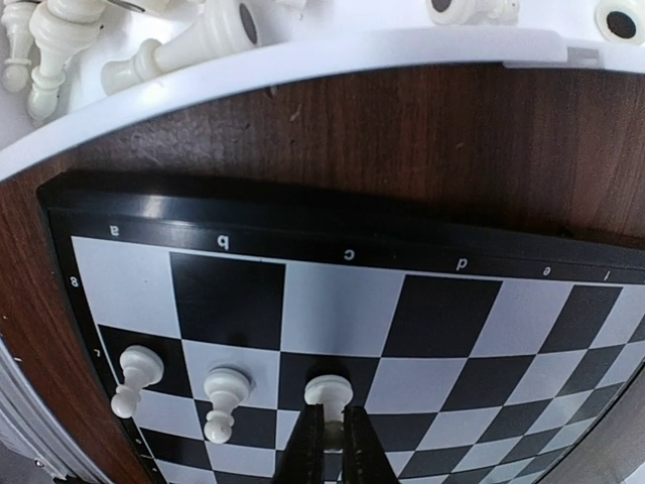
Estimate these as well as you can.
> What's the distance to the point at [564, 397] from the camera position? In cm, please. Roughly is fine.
13 cm
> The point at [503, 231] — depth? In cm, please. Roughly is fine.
9 cm
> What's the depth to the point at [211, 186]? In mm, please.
92 mm
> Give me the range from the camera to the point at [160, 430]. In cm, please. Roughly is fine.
12 cm
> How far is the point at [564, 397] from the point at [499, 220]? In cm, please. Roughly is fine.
11 cm
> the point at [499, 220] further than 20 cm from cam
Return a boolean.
false
